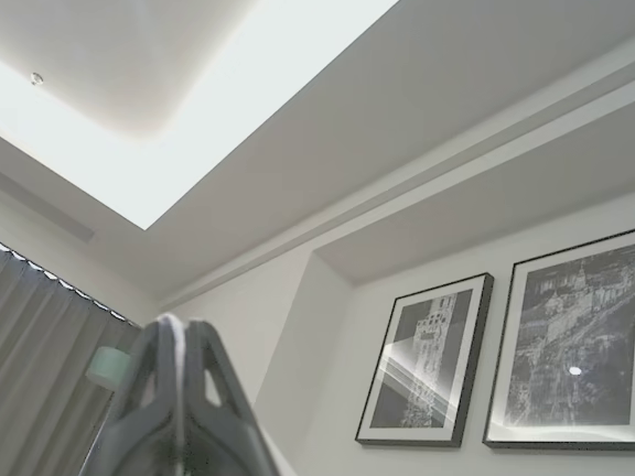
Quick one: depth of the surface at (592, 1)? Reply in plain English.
1.80 m or so.
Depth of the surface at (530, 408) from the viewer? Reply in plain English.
The depth is 1.56 m.
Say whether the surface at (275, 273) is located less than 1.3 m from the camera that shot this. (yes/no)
no
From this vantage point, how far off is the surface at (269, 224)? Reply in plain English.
About 2.90 m from the camera.
